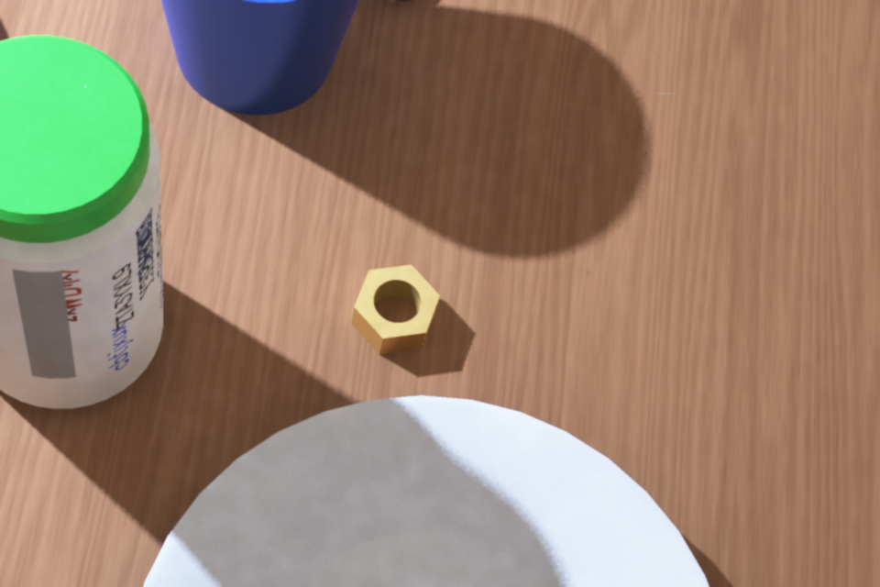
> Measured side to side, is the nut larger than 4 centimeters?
No.
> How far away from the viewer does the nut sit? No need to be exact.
Approximately 63 centimeters.
